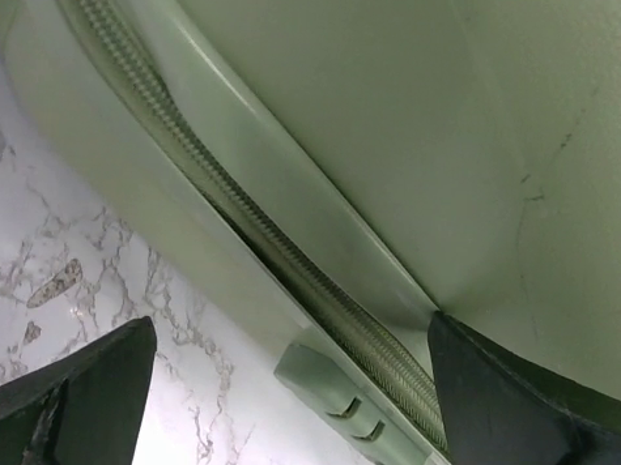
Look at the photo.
Q: Q: lateral offset of the zipper track from the end effector's fingertips. No need to be exact.
A: Left 4cm.
Q: How far off is the zipper track from whoever took this picture? No need to be exact.
A: 12cm.
